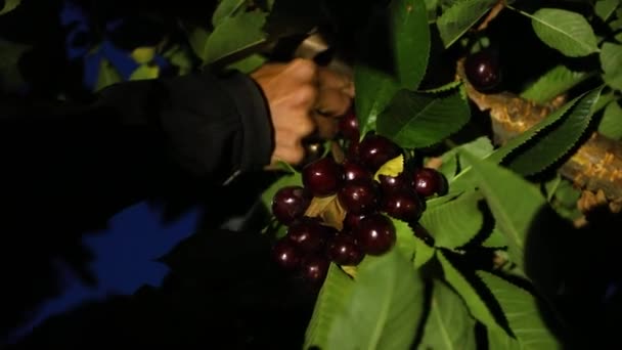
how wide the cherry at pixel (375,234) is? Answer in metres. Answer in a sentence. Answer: The true width of the cherry at pixel (375,234) is 0.026m.
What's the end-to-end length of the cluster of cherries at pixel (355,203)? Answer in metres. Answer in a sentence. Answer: End to end, the cluster of cherries at pixel (355,203) spans about 0.119m.
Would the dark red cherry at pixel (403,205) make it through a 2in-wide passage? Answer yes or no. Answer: Yes.
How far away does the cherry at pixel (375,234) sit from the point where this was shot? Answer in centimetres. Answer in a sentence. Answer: From the lens, the cherry at pixel (375,234) is about 55.7cm away.
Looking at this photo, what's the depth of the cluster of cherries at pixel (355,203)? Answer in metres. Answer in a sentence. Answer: The estimated depth of the cluster of cherries at pixel (355,203) from the camera is 0.582m.
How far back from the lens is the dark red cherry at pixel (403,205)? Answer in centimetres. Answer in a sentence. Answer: Along the camera's viewing axis, the dark red cherry at pixel (403,205) is 56.9cm out.
